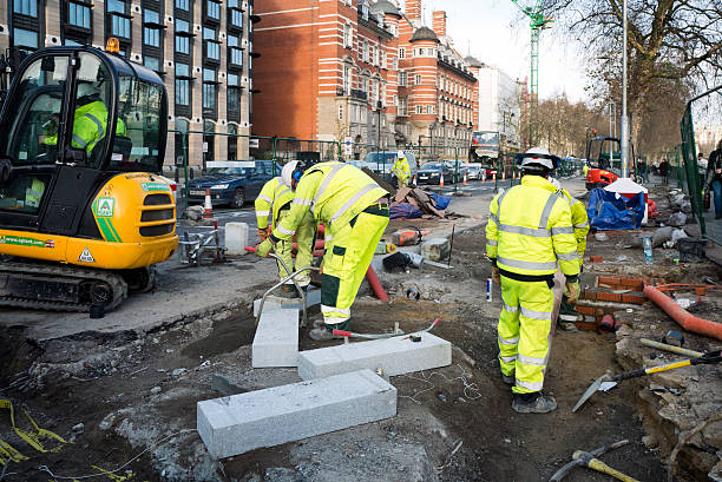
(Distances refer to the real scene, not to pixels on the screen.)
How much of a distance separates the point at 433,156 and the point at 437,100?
3023 centimetres

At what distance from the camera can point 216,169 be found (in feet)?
63.8

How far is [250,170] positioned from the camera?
2012cm

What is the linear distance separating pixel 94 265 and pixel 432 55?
71521mm

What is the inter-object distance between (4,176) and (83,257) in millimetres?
1255

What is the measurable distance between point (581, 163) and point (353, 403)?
207ft

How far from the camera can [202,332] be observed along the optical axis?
6.40 meters

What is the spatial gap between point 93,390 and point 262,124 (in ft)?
183

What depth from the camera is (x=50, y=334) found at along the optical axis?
5.77 meters

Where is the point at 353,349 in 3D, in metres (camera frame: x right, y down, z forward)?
(-0.06, 0.86, 4.67)

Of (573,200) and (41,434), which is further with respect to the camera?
(573,200)

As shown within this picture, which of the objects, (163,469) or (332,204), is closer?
(163,469)

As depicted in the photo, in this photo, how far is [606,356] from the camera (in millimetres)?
5953

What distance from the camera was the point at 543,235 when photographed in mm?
4410

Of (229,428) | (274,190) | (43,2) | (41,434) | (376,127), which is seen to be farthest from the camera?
(376,127)

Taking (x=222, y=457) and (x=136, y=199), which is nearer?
(x=222, y=457)

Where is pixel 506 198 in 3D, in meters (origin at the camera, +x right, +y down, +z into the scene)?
(1.14, -0.33, 4.60)

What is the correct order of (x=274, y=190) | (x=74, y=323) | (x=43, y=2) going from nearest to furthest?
1. (x=74, y=323)
2. (x=274, y=190)
3. (x=43, y=2)

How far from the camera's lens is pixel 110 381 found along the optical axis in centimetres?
497

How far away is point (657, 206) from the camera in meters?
19.9

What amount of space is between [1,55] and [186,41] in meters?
41.7

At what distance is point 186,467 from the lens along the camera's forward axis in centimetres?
331

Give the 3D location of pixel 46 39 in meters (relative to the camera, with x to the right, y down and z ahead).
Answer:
(-17.86, -11.46, 33.50)
